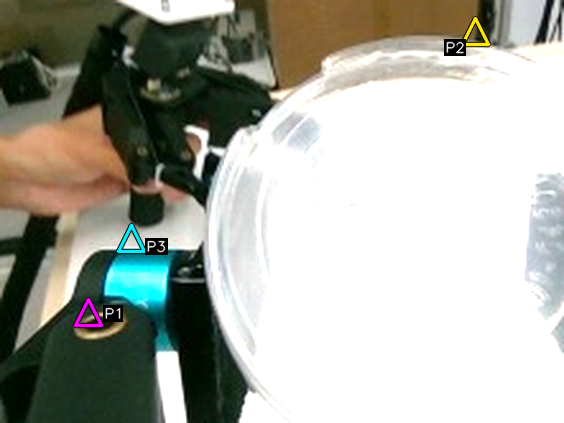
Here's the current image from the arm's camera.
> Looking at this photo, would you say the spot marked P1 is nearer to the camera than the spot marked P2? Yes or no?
yes
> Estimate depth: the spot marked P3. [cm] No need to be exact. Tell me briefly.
Its depth is about 41 cm.
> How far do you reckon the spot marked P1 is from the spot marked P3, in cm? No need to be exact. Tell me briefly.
It's about 34 cm.
